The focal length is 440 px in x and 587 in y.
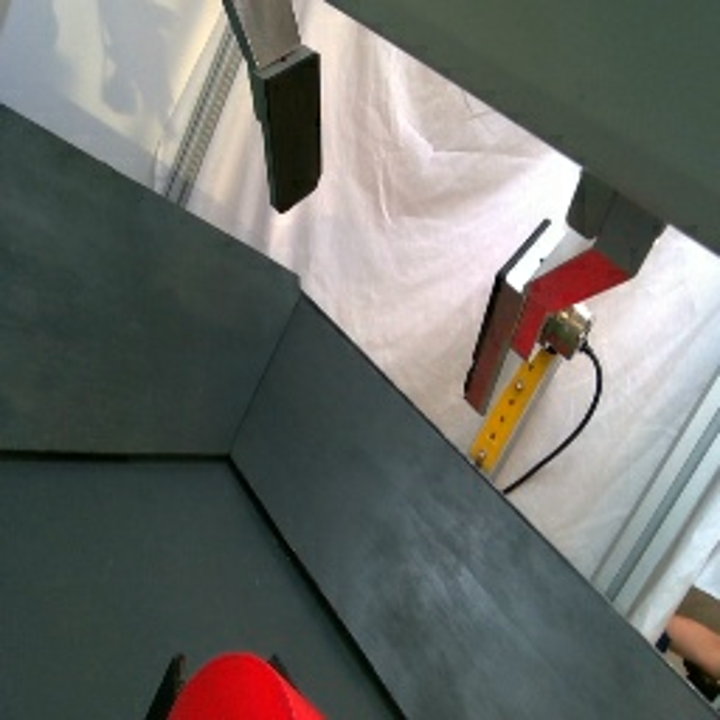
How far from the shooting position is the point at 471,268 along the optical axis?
645mm

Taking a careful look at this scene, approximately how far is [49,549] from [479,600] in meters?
0.362

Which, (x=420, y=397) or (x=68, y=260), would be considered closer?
(x=68, y=260)

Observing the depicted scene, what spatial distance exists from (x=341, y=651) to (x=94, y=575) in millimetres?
214

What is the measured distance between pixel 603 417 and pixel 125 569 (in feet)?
1.710

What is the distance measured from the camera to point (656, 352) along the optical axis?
1.686ft

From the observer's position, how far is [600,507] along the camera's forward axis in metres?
0.519

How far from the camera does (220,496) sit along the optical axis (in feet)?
1.512

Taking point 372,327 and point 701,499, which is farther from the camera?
point 372,327

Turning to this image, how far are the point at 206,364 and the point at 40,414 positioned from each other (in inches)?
6.80

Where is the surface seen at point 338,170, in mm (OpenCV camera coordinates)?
(-23, -267, 810)

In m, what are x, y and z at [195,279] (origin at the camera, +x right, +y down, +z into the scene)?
(-0.174, -0.070, 0.491)

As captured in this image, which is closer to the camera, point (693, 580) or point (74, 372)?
point (74, 372)

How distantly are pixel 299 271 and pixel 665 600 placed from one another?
632 millimetres

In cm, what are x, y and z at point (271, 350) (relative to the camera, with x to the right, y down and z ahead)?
(-10.7, -1.3, 58.8)

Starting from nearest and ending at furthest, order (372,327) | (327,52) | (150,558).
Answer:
(150,558) < (372,327) < (327,52)

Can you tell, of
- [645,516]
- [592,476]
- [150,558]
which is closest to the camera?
[150,558]

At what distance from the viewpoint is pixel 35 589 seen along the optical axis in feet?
0.897

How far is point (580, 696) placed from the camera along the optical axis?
0.383m

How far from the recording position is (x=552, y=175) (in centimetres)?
62.4

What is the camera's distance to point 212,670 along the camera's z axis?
15.6 cm

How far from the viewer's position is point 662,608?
452mm

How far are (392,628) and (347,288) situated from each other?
1.482 feet
